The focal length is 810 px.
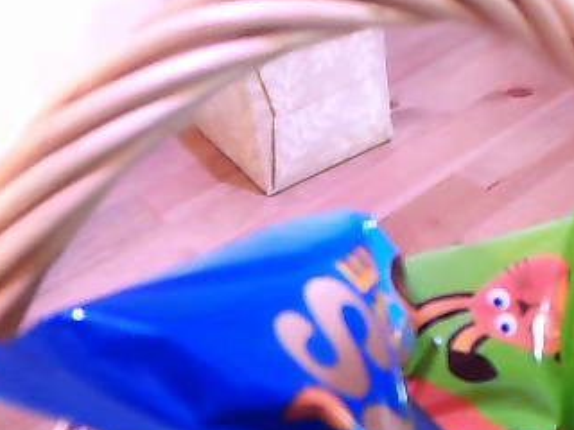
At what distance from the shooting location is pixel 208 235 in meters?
0.491

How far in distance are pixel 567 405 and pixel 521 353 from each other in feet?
0.043

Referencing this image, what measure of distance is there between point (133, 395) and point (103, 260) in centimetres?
42.8

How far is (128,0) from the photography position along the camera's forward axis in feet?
1.736

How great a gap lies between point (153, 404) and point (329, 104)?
1.418ft

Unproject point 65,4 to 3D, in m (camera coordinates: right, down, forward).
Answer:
(-0.134, -0.128, 0.507)

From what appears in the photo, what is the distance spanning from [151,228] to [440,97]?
22.4 cm

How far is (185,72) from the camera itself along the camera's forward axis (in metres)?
0.110

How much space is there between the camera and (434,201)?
48.2 cm

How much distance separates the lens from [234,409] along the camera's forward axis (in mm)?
75

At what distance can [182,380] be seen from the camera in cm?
7.4

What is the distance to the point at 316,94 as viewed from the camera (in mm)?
485

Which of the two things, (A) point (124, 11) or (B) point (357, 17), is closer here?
(B) point (357, 17)

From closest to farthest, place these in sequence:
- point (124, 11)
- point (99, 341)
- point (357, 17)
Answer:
1. point (99, 341)
2. point (357, 17)
3. point (124, 11)

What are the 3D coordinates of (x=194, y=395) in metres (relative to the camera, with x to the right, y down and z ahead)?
(-0.008, 0.016, 0.074)

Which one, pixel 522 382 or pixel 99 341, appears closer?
pixel 99 341

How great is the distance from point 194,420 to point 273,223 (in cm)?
41.7

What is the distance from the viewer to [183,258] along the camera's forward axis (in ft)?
1.558

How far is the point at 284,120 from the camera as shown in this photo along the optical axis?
483mm

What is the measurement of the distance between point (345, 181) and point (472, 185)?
3.13 inches

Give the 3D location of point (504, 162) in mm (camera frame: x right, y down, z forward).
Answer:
(137, -33, 503)

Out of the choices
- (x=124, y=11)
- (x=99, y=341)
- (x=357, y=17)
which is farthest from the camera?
(x=124, y=11)
